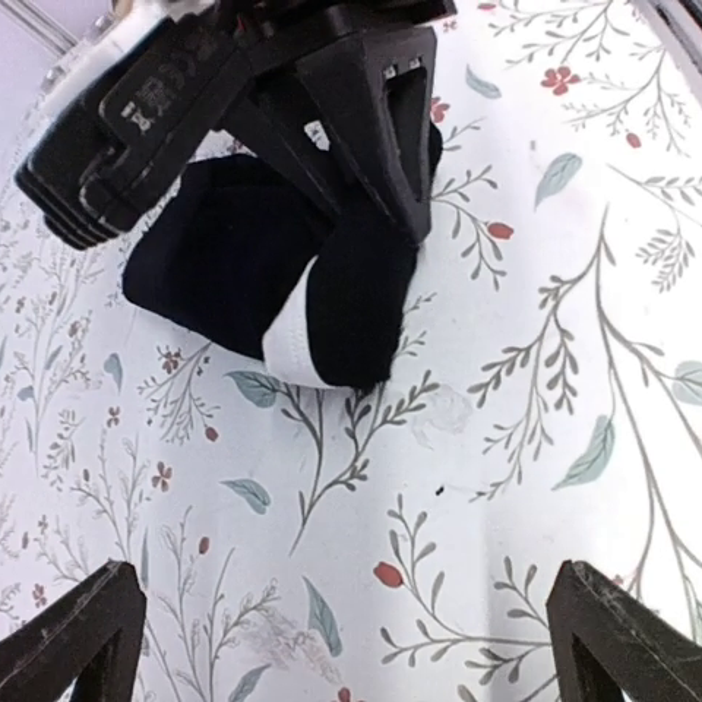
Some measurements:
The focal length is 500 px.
forward distance from the gripper tips along the approach axis to the table cover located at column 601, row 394:
6.3 cm
the table cover offset from gripper (L/R):
right by 8.2 cm
